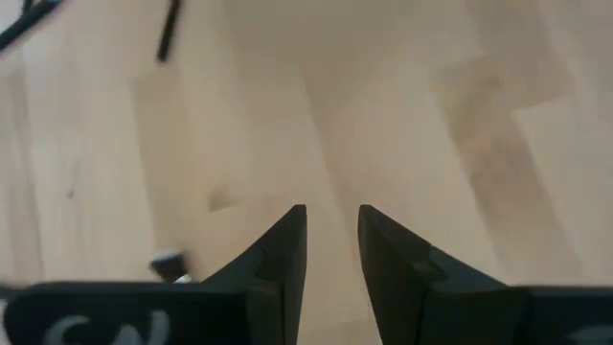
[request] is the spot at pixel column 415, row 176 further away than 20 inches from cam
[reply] No.
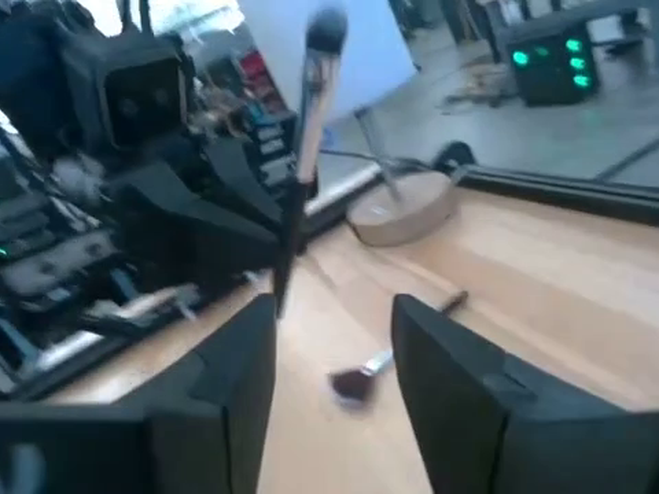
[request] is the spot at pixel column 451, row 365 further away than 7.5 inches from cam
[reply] No.
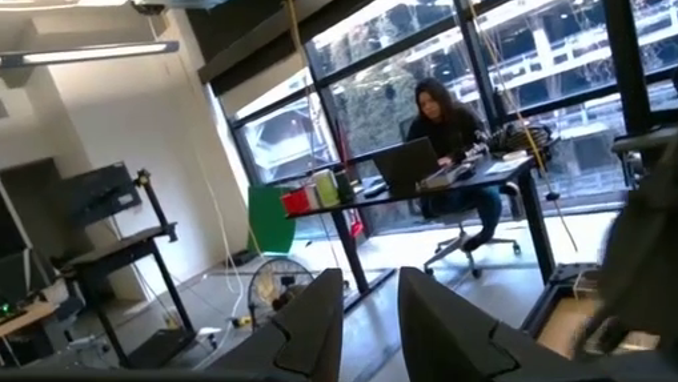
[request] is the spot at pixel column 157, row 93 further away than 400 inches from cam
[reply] No.
